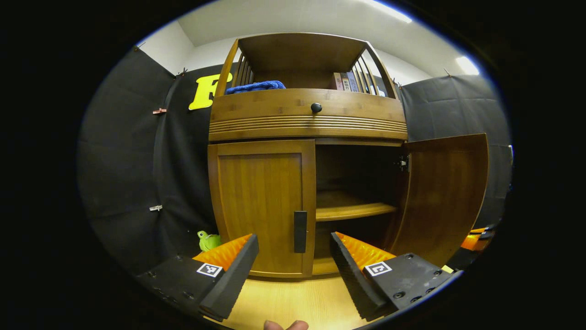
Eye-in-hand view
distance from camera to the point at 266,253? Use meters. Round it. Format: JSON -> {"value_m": 0.37}
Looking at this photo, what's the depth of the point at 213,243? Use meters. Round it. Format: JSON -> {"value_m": 0.46}
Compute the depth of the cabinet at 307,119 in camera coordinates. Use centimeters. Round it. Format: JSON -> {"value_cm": 34}
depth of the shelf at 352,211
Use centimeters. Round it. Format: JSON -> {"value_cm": 39}
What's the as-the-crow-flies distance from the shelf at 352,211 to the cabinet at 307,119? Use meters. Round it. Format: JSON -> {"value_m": 0.31}
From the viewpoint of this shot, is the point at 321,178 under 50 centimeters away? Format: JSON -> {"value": false}
